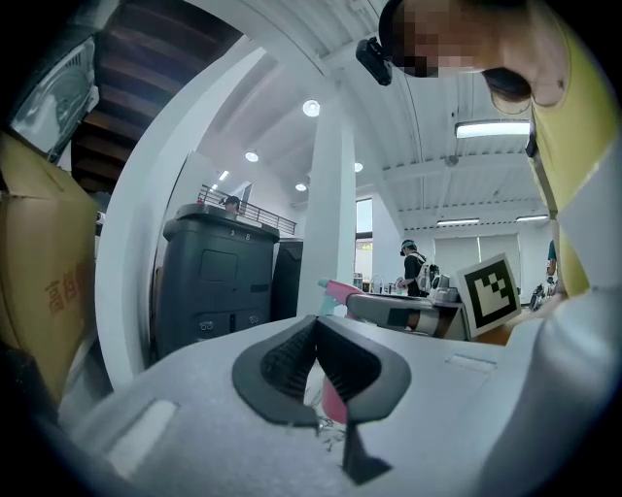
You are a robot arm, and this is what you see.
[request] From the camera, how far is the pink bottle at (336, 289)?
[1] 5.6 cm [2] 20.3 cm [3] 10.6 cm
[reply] 2
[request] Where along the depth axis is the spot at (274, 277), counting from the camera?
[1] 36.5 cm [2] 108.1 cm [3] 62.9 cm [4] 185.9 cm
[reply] 2
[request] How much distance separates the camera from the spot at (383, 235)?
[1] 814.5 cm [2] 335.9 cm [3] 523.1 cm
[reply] 3
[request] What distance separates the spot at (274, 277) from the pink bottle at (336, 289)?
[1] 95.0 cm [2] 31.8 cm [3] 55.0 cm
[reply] 1
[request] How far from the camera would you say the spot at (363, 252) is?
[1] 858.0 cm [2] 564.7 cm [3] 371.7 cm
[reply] 2
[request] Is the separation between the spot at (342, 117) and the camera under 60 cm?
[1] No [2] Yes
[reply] 1
